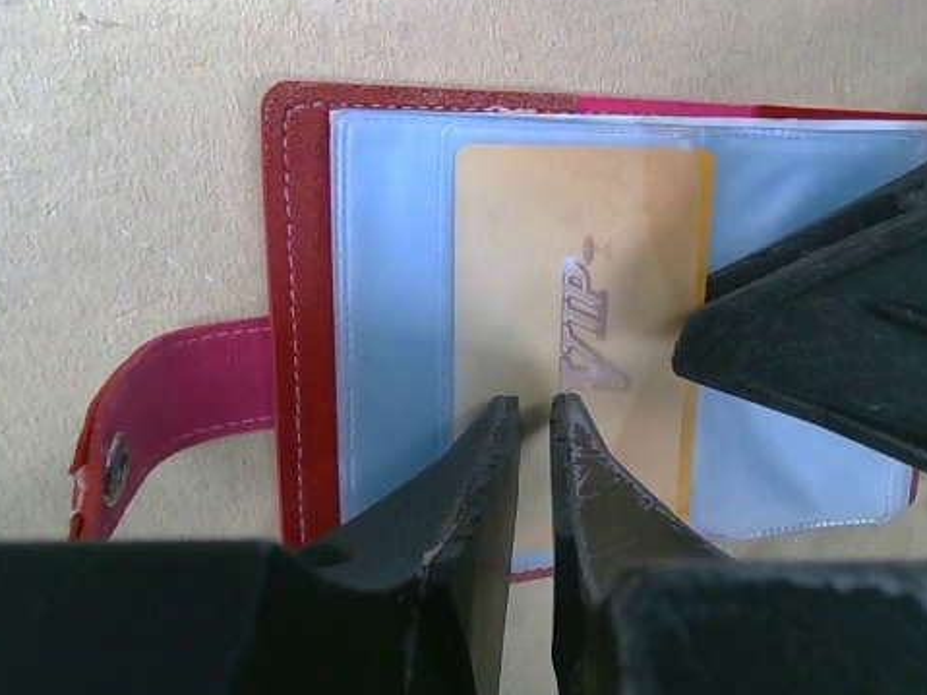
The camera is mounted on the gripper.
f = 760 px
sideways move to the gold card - Right: 0.9 centimeters
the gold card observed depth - 15.3 centimeters
